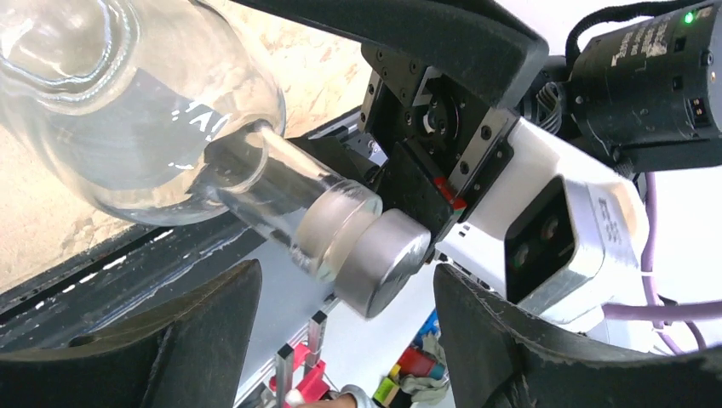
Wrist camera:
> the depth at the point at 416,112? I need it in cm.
18.4 cm
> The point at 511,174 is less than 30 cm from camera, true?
Yes
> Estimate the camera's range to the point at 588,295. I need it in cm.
12.3 cm
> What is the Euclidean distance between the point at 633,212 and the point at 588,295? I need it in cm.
3.6 cm
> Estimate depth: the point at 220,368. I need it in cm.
10.4 cm
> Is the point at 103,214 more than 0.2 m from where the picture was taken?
Yes
